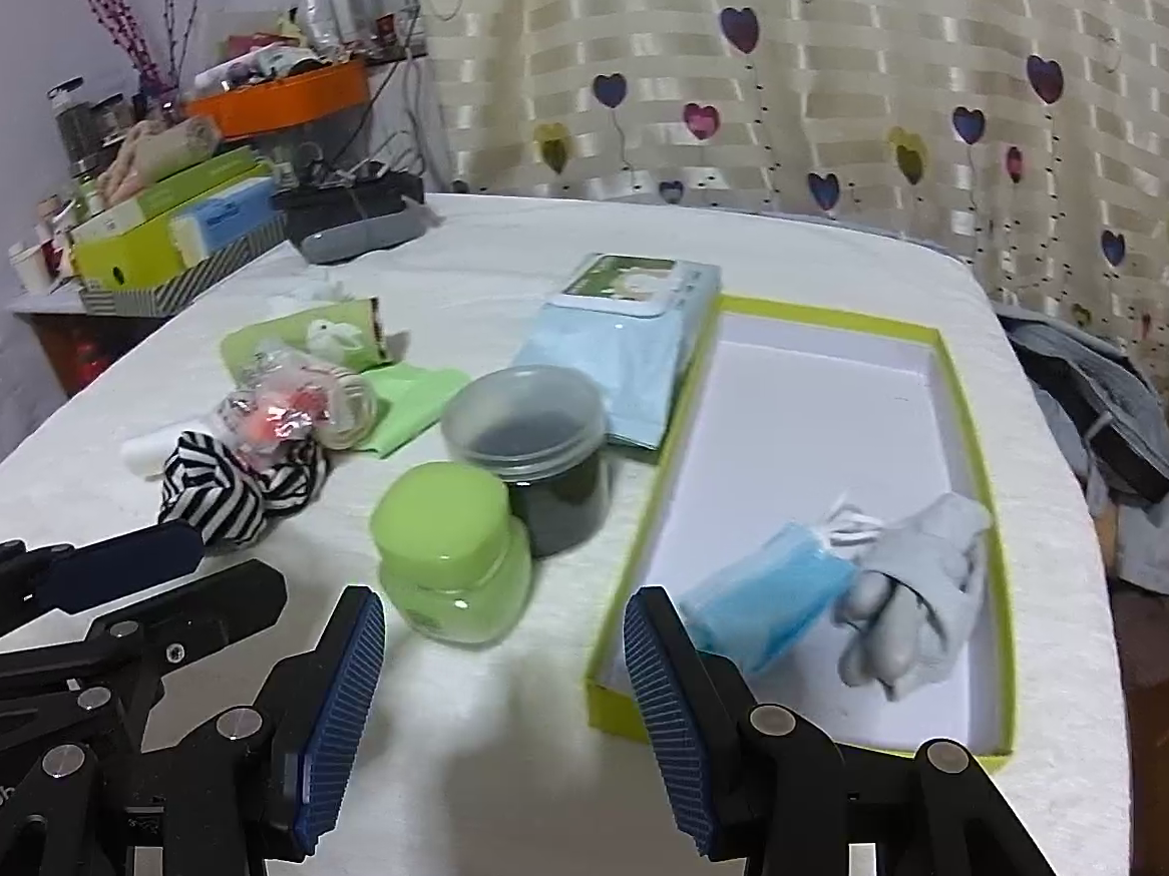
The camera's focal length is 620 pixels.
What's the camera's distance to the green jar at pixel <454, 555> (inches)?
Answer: 8.1 in.
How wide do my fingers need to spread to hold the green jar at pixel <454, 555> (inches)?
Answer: 2.2 in.
